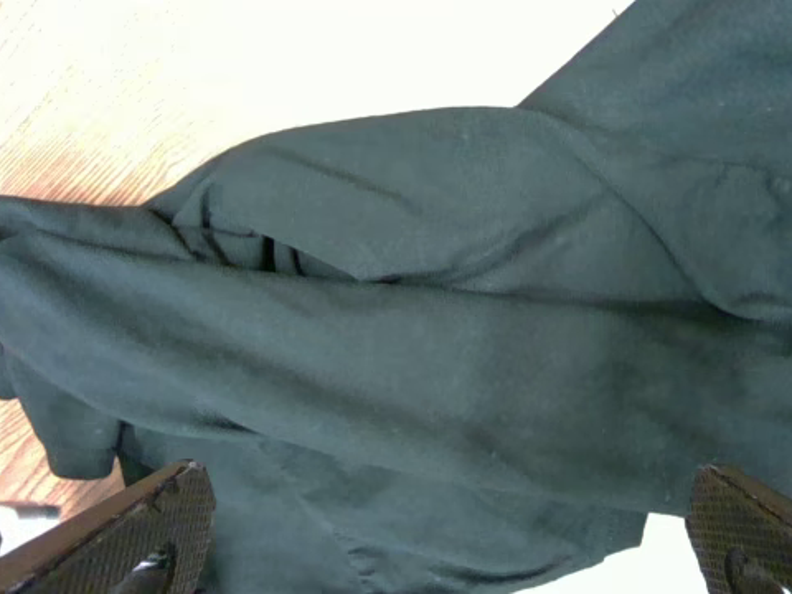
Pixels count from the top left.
**How far does the TCP still need to travel forward to reach the level of the black fabric seen at <459, 315> in centimetres? A rough figure will do. Tell me briefly.**
19 centimeters forward.

**Hey, is the hand aimed at the black fabric seen at <459, 315> to within about 4 centimeters?**
nope

